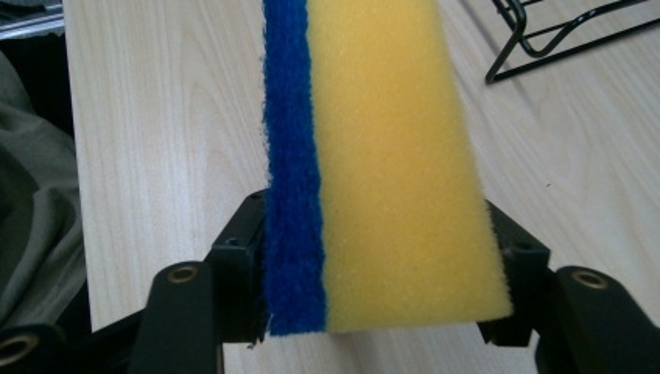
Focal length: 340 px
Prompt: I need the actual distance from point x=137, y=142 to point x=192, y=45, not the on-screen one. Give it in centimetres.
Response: around 7 cm

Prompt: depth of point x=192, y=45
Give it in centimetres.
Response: around 20 cm

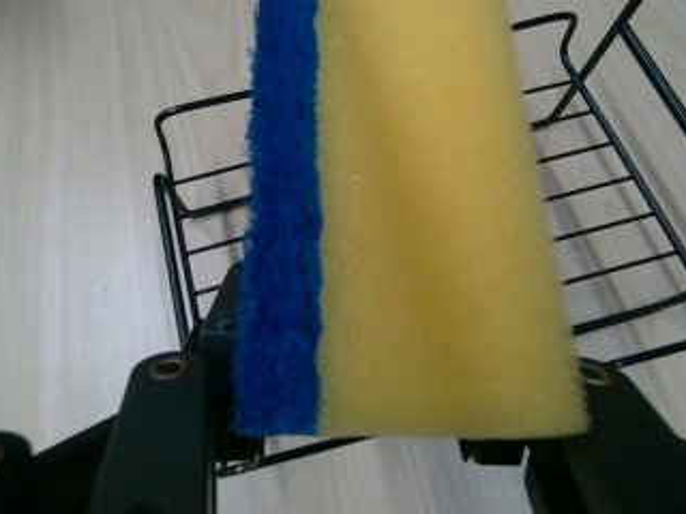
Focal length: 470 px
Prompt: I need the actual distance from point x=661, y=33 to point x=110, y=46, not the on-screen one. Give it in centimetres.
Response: around 32 cm

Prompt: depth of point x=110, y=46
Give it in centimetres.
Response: around 28 cm

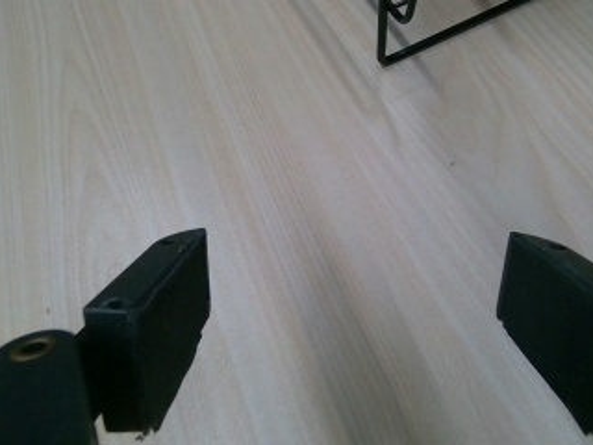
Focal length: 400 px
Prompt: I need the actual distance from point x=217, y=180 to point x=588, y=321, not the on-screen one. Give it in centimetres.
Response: around 15 cm

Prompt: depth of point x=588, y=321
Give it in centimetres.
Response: around 7 cm

